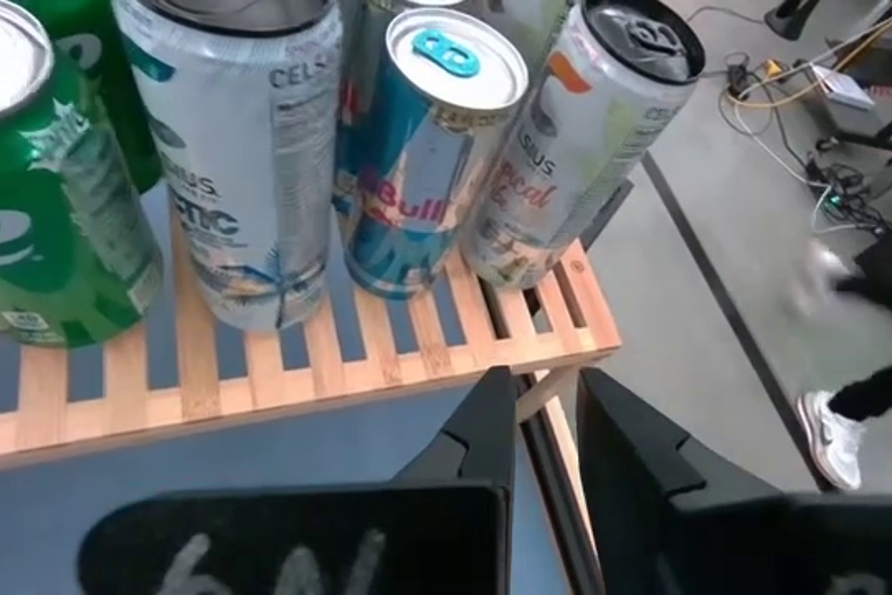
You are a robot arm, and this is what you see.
The move that takes the tool tip to the green can seen at x=93, y=48, in its own frame, is 159mm left, 74mm up and 112mm forward.
